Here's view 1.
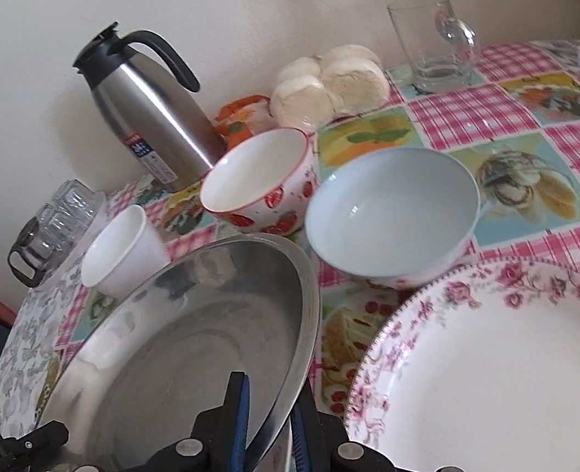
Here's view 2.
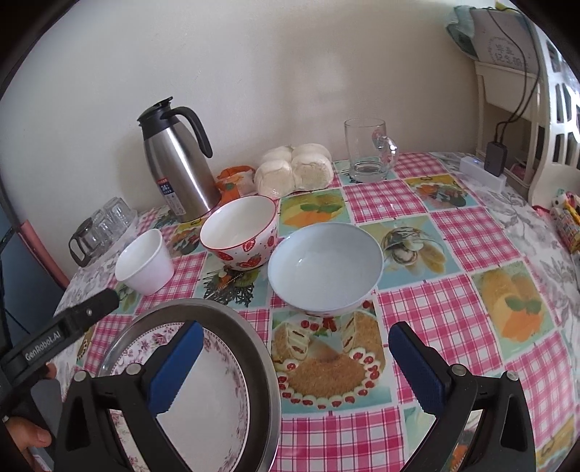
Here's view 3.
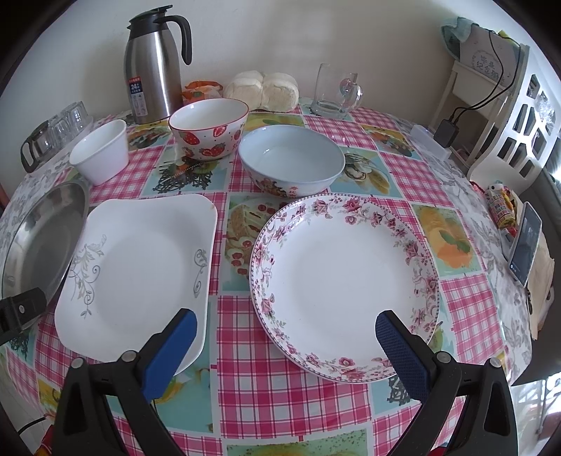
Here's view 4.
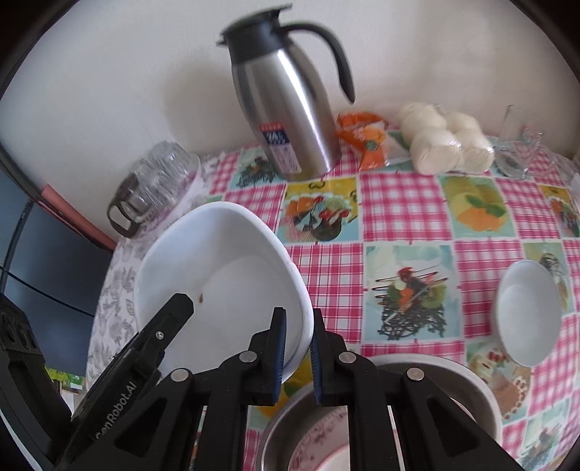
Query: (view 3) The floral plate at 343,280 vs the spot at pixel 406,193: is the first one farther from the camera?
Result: no
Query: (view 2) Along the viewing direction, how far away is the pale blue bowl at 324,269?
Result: 24.0cm
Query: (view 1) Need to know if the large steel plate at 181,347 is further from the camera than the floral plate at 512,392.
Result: yes
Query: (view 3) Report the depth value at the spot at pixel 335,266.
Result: 20.1cm
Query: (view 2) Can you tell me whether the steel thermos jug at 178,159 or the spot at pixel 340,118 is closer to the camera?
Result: the steel thermos jug at 178,159
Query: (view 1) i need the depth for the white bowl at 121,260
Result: 31.7cm
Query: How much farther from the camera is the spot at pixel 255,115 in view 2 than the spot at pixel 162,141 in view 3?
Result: 15.7cm
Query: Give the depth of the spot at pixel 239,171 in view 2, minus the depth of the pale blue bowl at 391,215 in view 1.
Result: 25.6cm
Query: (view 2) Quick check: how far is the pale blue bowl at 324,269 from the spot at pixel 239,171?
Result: 36.4cm
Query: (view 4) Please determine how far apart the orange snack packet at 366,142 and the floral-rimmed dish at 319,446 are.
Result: 38.9cm
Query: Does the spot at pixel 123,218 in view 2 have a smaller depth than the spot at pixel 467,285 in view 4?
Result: no
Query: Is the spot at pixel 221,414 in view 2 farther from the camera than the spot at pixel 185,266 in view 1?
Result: no
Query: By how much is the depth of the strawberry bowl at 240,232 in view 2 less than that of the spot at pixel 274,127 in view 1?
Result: 10.5cm
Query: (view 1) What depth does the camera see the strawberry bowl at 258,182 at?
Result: 34.9cm
